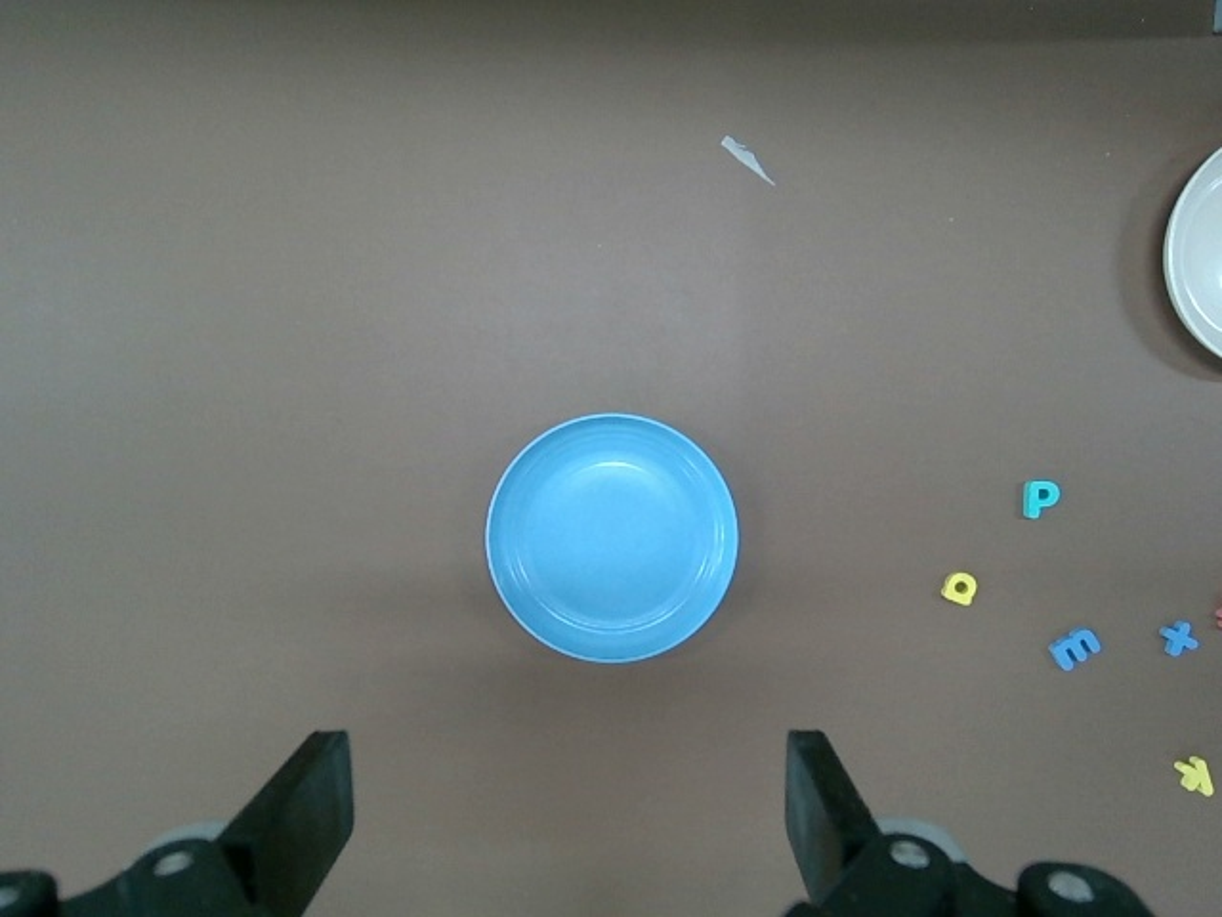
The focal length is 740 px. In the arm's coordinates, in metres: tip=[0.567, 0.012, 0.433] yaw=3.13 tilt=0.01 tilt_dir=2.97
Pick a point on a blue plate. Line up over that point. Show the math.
Blue plate: at (613, 524)
Going straight down, the gripper lands at: (599, 496)
Offset right in the image: about 0.010 m
Offset up in the image: about -0.023 m
Image right, in the arm's axes = (cos(yaw), sin(yaw)) = (cos(3.13), sin(3.13)) = (-1.000, 0.012)
Image up, in the arm's axes = (-sin(yaw), cos(yaw)) = (-0.012, -1.000)
Move = offset right * image right + offset up * image up = 0.010 * (-1.000, 0.012) + (-0.023) * (-0.012, -1.000) = (-0.010, 0.023) m
Target = tip + move = (0.567, 0.012) + (-0.010, 0.023) = (0.557, 0.035) m
Distance to move = sqrt((-0.010)^2 + 0.023^2) = 0.025 m
Already lined up (within 0.02 m)? 0.025 >= 0.02, so no
